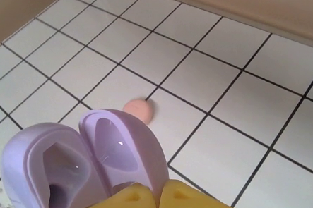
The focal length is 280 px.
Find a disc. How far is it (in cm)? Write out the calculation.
Pixel: (138, 109)
Opposite edges: (128, 102), (152, 117)
Size in pixels = sqrt((152 - 128)^2 + (117 - 102)^2) = 28 px
Actual size ≈ 4.6 cm
Depth = focal length * actual size / size in pixels = 280 * 4.6 / 28 = 46.0 cm
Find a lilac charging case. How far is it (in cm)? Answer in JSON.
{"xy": [81, 163], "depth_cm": 8.9}
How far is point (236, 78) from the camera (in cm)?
45.2
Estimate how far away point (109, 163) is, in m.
0.09
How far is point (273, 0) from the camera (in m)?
0.48
